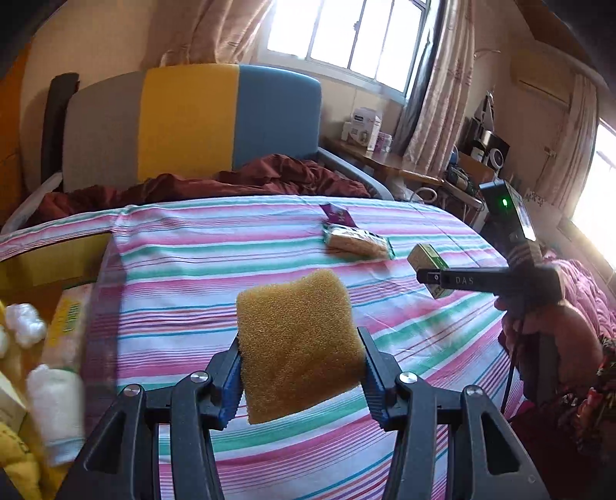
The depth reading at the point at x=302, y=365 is 9.2 cm.
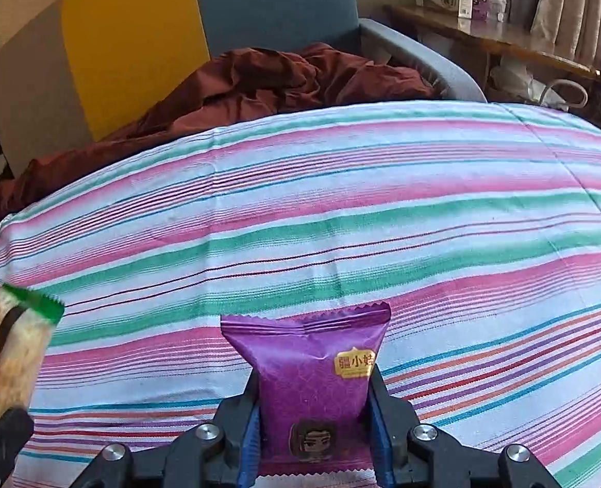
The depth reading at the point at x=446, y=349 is 13.6 cm.
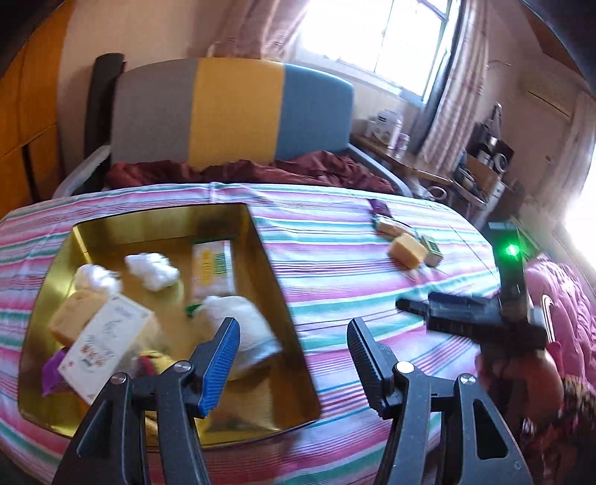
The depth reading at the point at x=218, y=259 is 25.9 cm.
